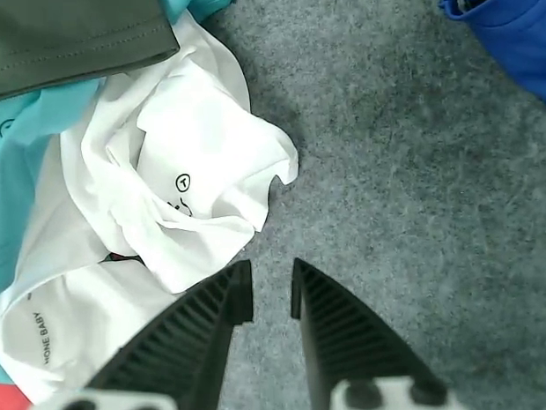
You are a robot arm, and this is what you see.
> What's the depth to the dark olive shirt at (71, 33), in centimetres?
19.0 cm
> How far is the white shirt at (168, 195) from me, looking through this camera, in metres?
0.237 m
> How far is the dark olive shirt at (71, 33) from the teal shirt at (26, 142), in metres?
0.056 m
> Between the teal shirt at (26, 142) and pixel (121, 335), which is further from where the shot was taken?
Pixel (121, 335)
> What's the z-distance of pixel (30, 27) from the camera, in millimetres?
187 mm
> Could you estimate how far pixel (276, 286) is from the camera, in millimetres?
259 mm
